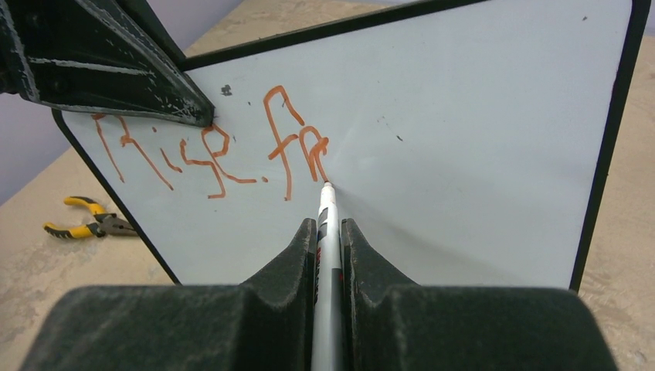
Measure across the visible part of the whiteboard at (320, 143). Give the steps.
True span ≈ 29.3 cm
Edges: (73, 143), (601, 143)
Span in the image = 601 - 73 = 528 px
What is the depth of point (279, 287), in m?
0.09
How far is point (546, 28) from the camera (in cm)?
13.5
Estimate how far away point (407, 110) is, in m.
0.16
